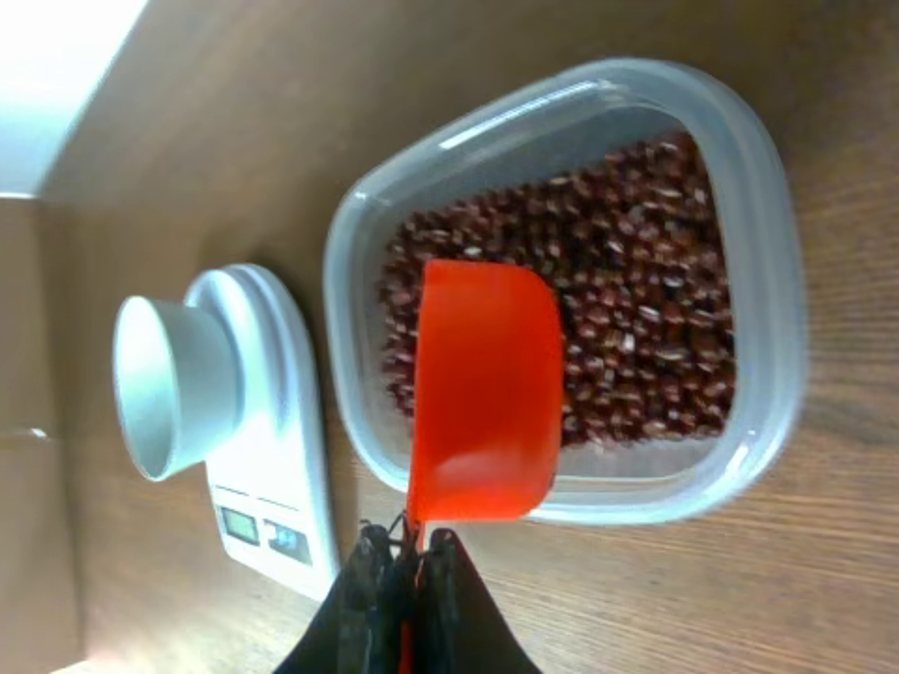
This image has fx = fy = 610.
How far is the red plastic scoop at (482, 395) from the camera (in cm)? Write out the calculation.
Real span ≈ 2.3 cm
Edges: (416, 392), (560, 400)
Apparent span = √((560 − 416)² + (400 − 392)²) = 144 px
Distance from the camera = focal length × real span / apparent span = 610 × 2.3 / 144 = 9.7 cm
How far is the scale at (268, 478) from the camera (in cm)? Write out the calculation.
Real span ≈ 22.1 cm
Edges: (240, 264), (281, 583)
Apparent span = √((281 − 240)² + (583 − 264)²) = 322 px
Distance from the camera = focal length × real span / apparent span = 610 × 22.1 / 322 = 41.9 cm
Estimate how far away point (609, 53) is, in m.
0.225
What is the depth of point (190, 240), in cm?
54.0
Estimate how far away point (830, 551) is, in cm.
18.2
